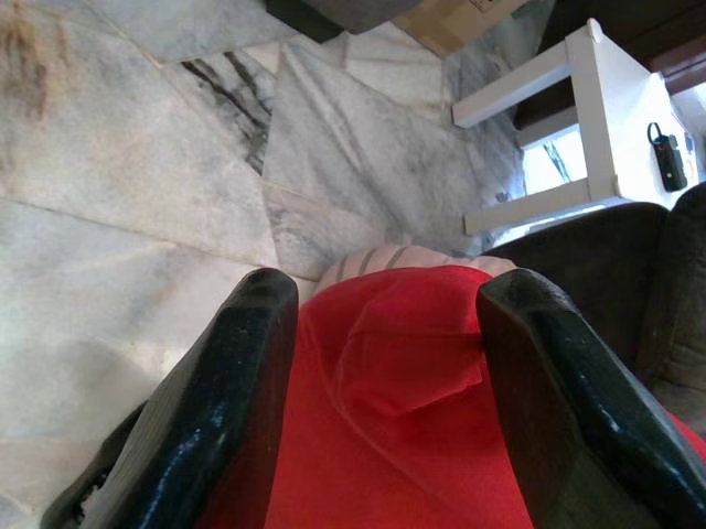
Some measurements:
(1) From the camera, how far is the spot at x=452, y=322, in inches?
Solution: 4.0 in
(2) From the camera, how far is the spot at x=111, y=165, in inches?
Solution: 23.8 in
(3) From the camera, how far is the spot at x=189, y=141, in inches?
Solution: 26.4 in
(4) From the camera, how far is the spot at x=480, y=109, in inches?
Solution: 39.9 in
